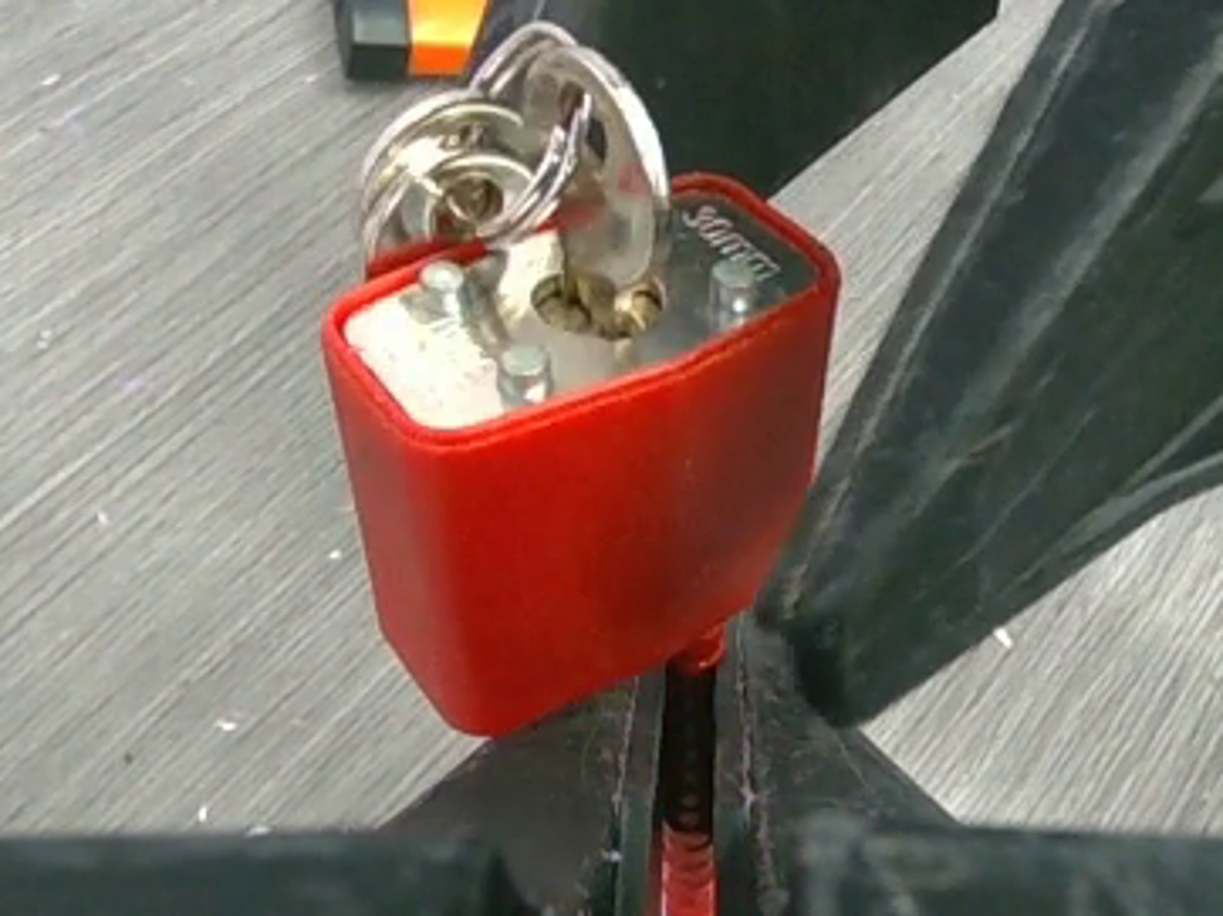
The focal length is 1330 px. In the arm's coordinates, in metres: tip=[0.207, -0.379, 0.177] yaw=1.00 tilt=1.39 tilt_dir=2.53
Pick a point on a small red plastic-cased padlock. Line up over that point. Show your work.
Small red plastic-cased padlock: at (576, 501)
Going straight down, the gripper lands at: (680, 617)
Error right in the picture ≈ -0.020 m
Error up in the picture ≈ -0.017 m, after correcting for the viewing angle (in raw pixels, the point is above the landing spot)
Picture right, in the arm's axes = (cos(yaw), sin(yaw)) = (cos(1.00), sin(1.00)) = (0.540, 0.841)
Picture up, in the arm's axes = (-sin(yaw), cos(yaw)) = (-0.841, 0.540)
Move = error right · picture right + error up · picture up = -0.020 · (0.540, 0.841) + (-0.017) · (-0.841, 0.540) = (0.003, -0.026) m
New position = tip + move = (0.207, -0.379) + (0.003, -0.026) = (0.210, -0.405) m
Length of the move = √(0.003² + (-0.026)²) = 0.026 m
Already lined up (within 0.02 m)? 0.026 ≥ 0.02, so no
